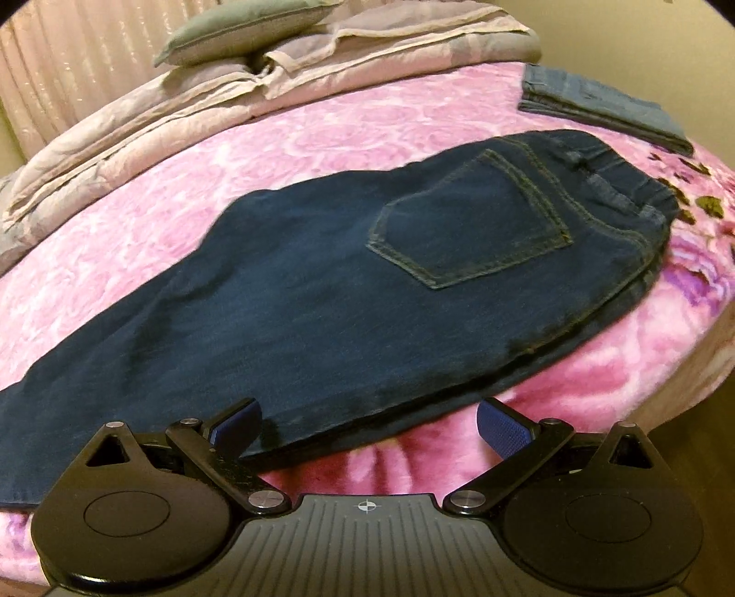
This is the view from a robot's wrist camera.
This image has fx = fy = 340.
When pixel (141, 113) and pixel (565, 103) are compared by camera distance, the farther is pixel (141, 113).
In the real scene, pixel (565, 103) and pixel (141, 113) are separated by 81 centimetres, point to point.
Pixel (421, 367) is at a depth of 17 centimetres.
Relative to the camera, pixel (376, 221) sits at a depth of 26 centimetres.
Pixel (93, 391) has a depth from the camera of 20 centimetres.
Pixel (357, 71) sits 59 centimetres from the camera.
